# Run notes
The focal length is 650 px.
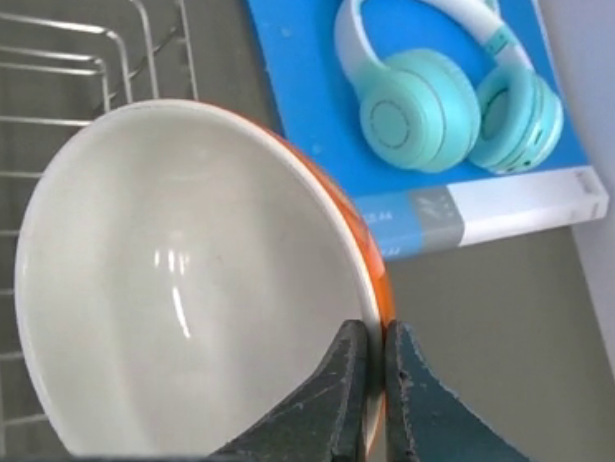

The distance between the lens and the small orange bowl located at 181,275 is 8 in.
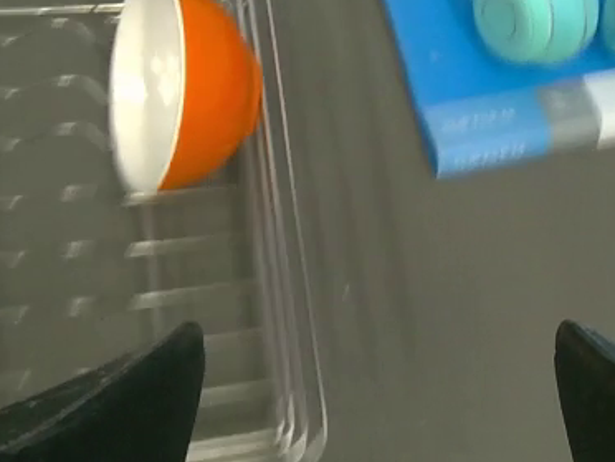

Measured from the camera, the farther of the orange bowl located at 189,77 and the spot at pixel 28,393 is the spot at pixel 28,393.
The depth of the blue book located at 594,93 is 18 in.
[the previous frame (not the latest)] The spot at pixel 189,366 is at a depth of 8 in.
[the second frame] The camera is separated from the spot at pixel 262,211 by 17 in.
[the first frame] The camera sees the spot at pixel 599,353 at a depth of 21 in.
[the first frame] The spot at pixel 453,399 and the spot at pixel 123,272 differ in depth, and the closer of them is the spot at pixel 453,399.
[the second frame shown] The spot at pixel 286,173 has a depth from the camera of 17 in.
